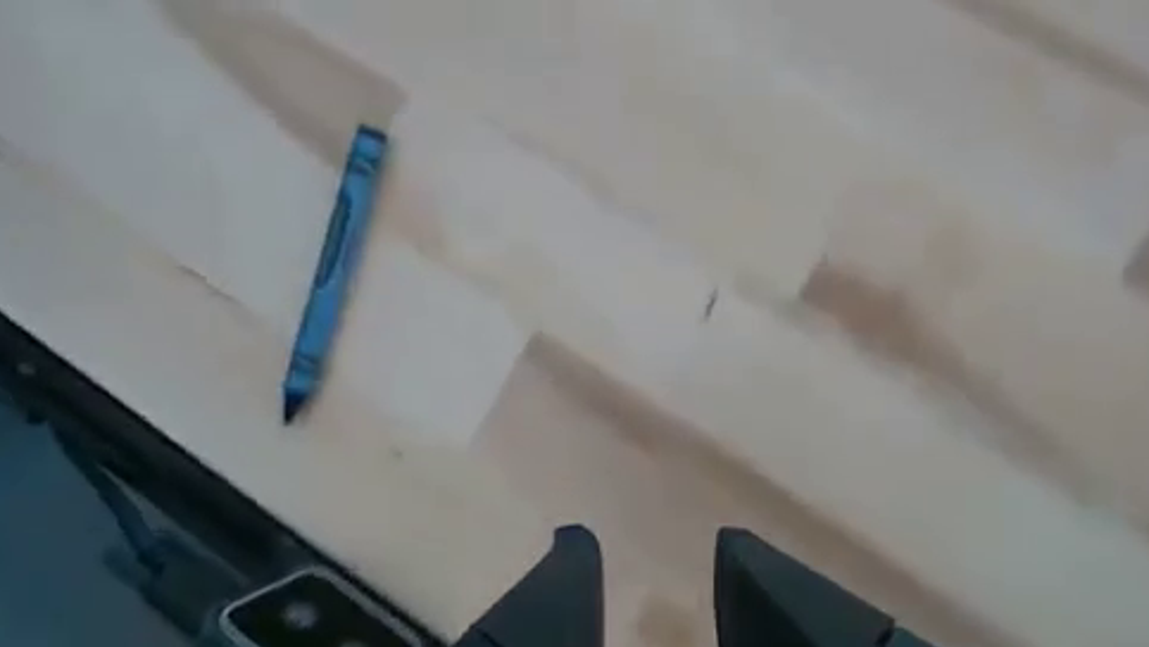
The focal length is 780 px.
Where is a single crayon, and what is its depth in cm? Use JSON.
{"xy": [334, 267], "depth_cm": 22.8}
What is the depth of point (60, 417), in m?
0.26
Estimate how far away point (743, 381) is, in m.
0.21
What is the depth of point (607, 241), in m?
0.21
